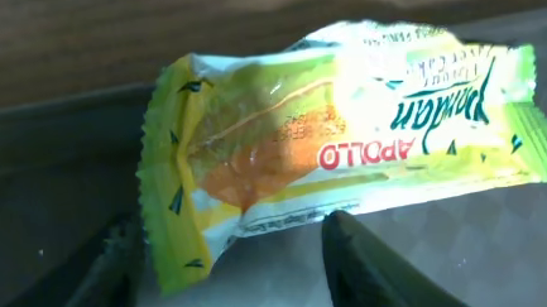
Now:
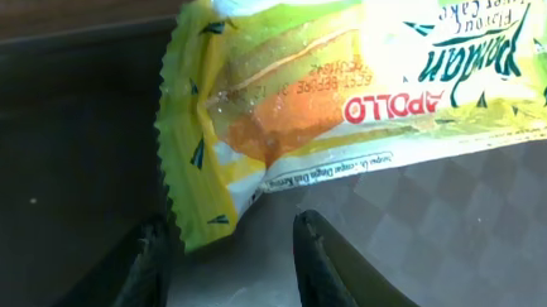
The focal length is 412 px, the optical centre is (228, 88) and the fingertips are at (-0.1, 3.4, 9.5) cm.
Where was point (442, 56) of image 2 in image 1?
[412, 107]
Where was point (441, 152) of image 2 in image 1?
[409, 199]
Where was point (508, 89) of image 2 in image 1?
[477, 136]
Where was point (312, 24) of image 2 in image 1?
[286, 79]
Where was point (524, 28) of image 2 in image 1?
[491, 79]
